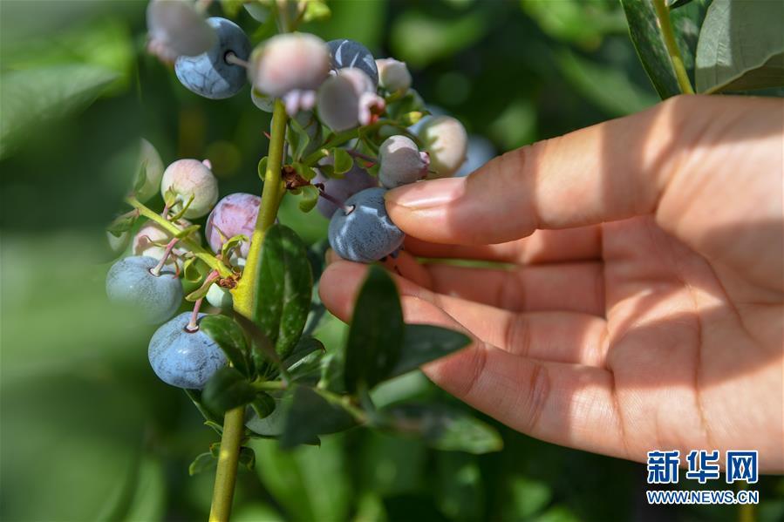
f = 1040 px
Figure out the length of the unripe white blueberry at (289, 64). I need it in centimeters. Number only. 1.5
width check, the blueberry at (216, 64) vs 3 centimeters: is it wider
Return a boolean. false
Which is the far one, the unripe white blueberry at (289, 64) or the blueberry at (216, 64)? blueberry
